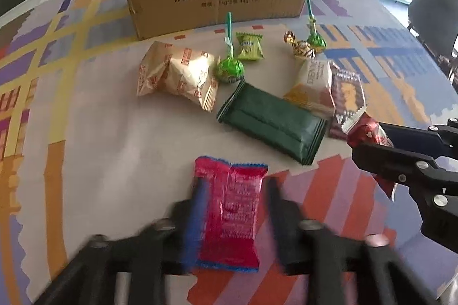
[request] In a y-up frame laid over the photo, is the y component of the offset vector from the beige bun packet at (177,74) toward the pink snack packet at (229,214) negative or positive? Answer in JSON.
[reply] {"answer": "negative"}
[request] If you swept your eyes down from the top edge of the picture, which of the pink snack packet at (229,214) or the dark green pouch at (271,126) would you come to first? Answer in JSON.
[reply] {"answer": "the dark green pouch"}
[request] Coming at the beige bun packet at (177,74) from the same side as the dark green pouch at (271,126): is that the right or left in the camera image? Answer in JSON.
[reply] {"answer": "right"}
[request] Tap the beige bun packet at (177,74) on its right side, camera view. Does the beige bun packet at (177,74) end up farther or closer, relative to the dark green pouch at (271,126)? Answer in JSON.
[reply] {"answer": "farther"}
